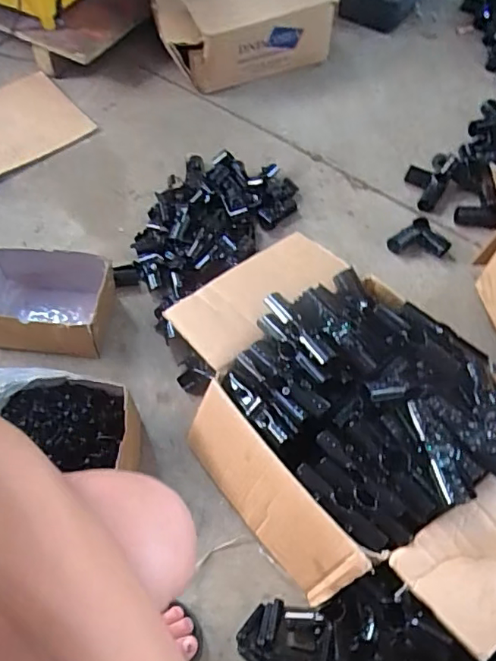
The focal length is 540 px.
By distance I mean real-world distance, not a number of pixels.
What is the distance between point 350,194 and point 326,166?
86 mm

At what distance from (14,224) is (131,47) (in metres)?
0.56

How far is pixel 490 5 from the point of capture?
1396 mm

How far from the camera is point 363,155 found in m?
1.19

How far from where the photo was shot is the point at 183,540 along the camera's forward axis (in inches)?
14.13

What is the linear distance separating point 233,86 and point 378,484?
1.00m

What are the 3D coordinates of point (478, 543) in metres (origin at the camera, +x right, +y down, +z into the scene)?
(0.265, 0.246, 0.619)

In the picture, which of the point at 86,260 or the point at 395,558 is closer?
the point at 395,558

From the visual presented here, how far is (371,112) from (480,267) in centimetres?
45.4

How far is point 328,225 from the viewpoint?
106.8 cm

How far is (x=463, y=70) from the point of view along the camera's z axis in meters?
1.31

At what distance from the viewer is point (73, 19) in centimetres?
129.9

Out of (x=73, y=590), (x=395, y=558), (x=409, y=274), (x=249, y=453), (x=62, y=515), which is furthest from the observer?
(x=409, y=274)

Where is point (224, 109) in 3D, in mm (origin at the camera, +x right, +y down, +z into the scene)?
(-57, -482, 1264)

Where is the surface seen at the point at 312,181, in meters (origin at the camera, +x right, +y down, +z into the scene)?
(0.123, -0.289, 1.128)

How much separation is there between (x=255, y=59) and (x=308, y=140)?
22.0 centimetres

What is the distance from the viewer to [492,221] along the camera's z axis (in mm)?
1035

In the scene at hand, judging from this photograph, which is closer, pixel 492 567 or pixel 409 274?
pixel 492 567

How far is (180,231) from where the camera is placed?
99.0 cm

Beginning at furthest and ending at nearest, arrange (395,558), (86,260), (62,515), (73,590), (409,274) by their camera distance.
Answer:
(409,274)
(86,260)
(395,558)
(62,515)
(73,590)

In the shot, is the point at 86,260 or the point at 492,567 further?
the point at 86,260

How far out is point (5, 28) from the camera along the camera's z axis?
1330mm

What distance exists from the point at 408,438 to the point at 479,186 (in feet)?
2.12
